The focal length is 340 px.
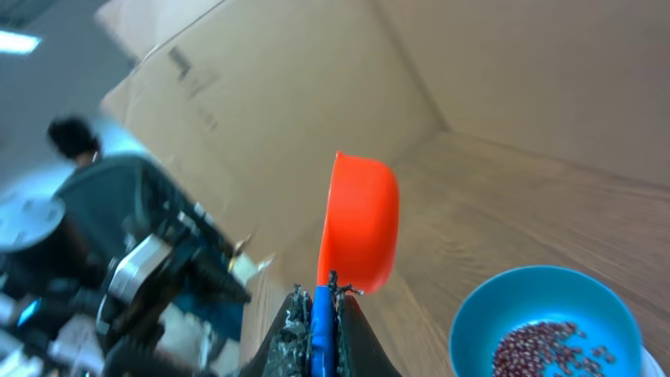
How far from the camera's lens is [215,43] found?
891mm

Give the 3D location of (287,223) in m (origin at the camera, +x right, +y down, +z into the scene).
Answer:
(-0.143, 0.116, 1.083)

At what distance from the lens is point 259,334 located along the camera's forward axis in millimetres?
804

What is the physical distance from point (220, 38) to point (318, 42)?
0.260 meters

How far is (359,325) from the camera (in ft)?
0.238

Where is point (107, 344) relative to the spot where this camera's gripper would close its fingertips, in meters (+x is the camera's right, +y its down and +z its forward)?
(-0.193, 0.100, 0.194)

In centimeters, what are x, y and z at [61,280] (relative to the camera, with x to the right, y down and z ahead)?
(-25.2, 8.7, 31.3)

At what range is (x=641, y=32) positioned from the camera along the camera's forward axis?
354 millimetres

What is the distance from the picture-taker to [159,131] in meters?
0.916

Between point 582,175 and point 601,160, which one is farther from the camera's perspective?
point 582,175

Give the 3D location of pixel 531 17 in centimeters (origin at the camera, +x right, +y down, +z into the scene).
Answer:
(27.5, -23.4, 46.5)

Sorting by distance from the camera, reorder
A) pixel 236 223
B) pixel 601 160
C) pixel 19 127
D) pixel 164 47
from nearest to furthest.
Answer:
pixel 601 160 → pixel 164 47 → pixel 236 223 → pixel 19 127

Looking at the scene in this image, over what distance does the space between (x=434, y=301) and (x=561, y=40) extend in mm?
425

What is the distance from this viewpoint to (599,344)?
342 millimetres

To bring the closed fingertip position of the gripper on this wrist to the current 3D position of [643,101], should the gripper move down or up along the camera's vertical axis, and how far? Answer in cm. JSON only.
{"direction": "up", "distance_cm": 13.8}

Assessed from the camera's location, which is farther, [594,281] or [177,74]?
[177,74]

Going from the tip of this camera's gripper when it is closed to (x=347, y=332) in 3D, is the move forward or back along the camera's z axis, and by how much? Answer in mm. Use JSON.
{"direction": "back", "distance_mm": 26}

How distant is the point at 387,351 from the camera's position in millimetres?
546

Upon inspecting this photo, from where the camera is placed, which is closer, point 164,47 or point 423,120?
point 164,47

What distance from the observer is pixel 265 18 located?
0.890 meters

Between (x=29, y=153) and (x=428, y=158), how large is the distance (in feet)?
10.879

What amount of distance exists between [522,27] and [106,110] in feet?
3.071

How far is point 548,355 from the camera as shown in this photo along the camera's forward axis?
1.185ft

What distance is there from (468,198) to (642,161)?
0.996 feet

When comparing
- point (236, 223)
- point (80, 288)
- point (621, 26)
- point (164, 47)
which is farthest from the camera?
point (236, 223)

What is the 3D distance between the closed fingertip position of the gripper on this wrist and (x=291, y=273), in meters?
0.881

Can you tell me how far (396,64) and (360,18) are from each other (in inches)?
6.29
